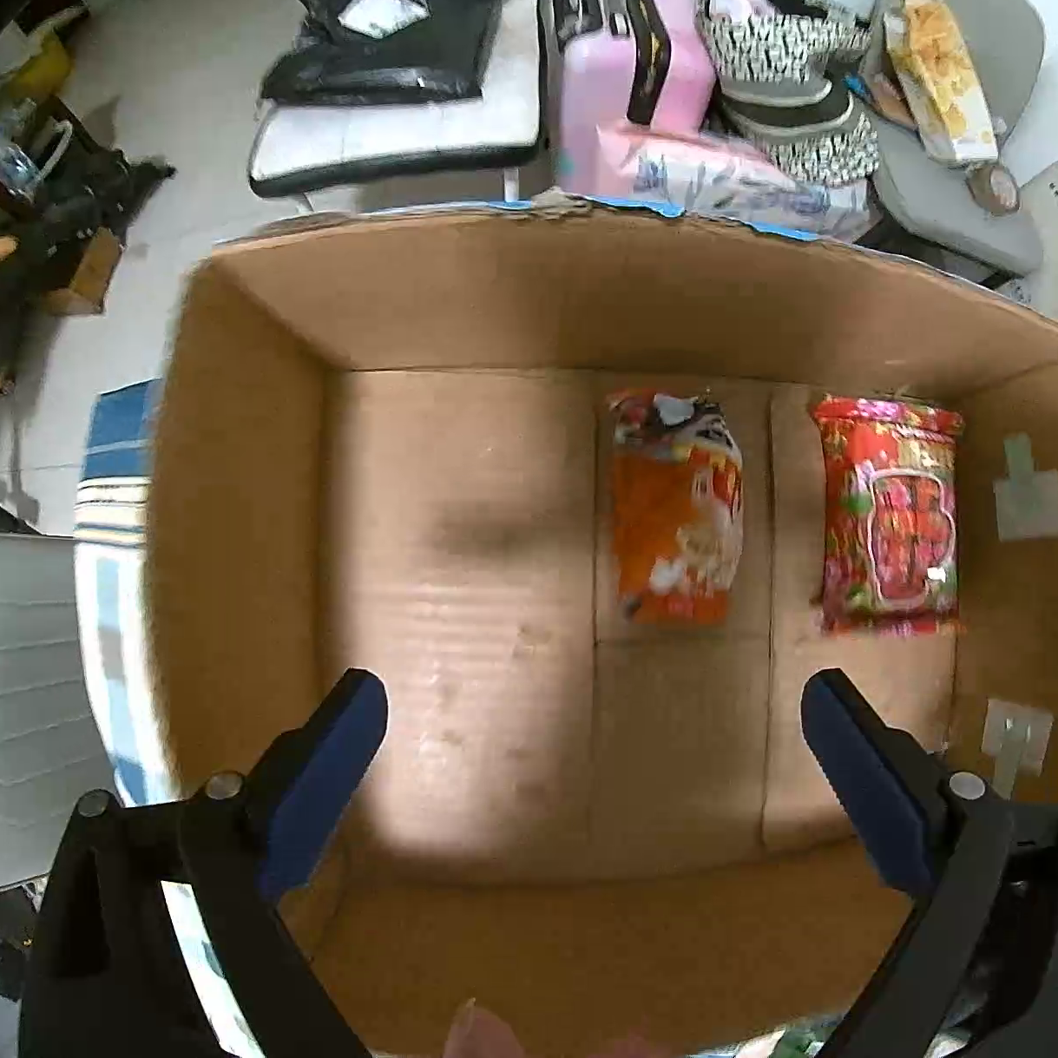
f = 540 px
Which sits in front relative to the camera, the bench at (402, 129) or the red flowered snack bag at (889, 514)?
the red flowered snack bag

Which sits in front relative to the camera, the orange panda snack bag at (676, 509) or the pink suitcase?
the orange panda snack bag

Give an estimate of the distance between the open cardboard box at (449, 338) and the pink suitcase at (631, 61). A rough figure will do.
about 66 centimeters

